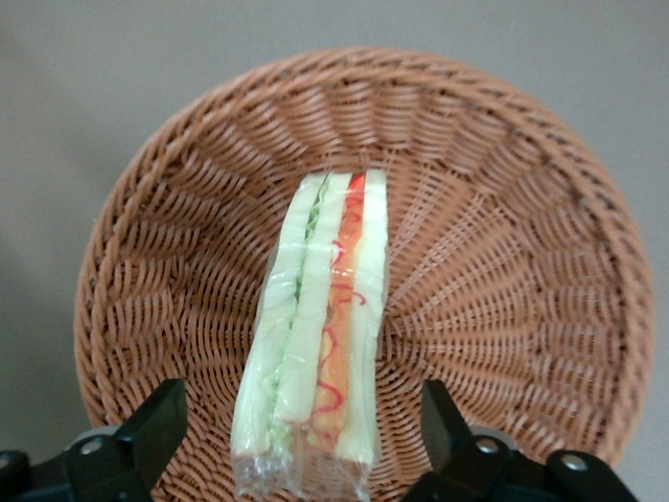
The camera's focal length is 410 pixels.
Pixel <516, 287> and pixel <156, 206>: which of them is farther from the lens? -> Pixel <516, 287> is further away.
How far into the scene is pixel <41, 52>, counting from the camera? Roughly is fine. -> Roughly 0.24 m from the viewpoint.
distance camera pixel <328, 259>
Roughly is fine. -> It's roughly 0.18 m from the lens.
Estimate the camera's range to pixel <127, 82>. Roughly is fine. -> Looks like 0.24 m.
